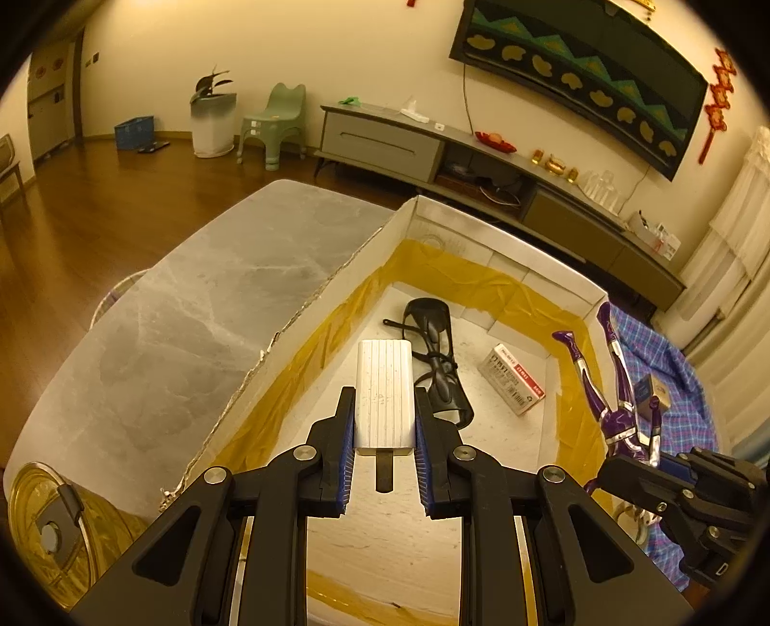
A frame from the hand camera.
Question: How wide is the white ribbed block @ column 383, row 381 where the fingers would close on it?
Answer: I'd put it at 2.0 cm.

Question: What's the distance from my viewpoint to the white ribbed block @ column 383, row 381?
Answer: I'd say 10.5 cm.

